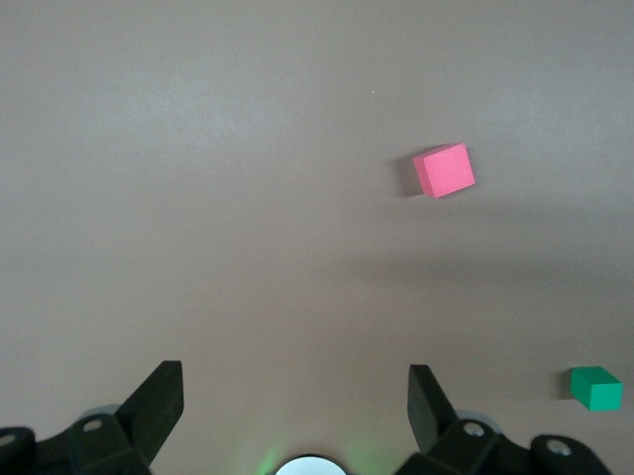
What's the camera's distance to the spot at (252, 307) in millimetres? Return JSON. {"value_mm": 635}
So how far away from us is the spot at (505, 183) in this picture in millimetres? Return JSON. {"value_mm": 587}
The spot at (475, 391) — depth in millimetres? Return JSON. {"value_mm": 669}
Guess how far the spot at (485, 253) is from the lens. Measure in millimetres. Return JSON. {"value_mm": 612}
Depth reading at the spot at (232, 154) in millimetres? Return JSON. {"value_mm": 579}
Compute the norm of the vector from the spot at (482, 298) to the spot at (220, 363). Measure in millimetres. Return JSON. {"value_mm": 456}
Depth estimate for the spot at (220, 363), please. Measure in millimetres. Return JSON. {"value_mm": 659}
